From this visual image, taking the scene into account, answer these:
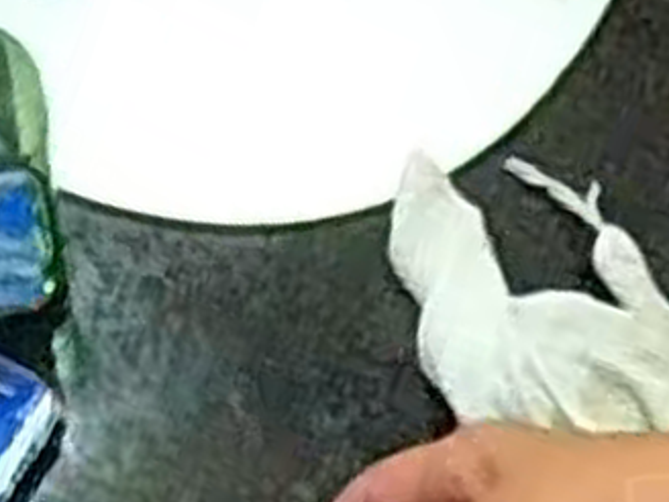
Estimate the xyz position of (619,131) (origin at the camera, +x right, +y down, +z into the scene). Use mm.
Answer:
(115, -48, 667)

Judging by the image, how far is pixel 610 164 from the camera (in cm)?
66.1

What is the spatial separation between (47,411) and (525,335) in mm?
176

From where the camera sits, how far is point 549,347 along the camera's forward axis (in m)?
0.585

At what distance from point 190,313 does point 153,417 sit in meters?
0.045

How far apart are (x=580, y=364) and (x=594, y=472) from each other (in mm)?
113

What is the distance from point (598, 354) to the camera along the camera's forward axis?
1.907 feet

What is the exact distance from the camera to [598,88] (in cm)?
67.2

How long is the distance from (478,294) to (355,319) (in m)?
0.048

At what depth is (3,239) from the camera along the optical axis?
0.531 meters

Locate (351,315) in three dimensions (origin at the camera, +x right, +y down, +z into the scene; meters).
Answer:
(0.007, 0.025, 0.621)

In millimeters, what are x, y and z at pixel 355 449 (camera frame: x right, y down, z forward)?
(8, 74, 597)

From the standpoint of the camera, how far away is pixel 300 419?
602 millimetres

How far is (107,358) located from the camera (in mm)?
603

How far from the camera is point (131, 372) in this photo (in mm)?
602

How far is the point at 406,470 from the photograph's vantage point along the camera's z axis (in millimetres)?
516
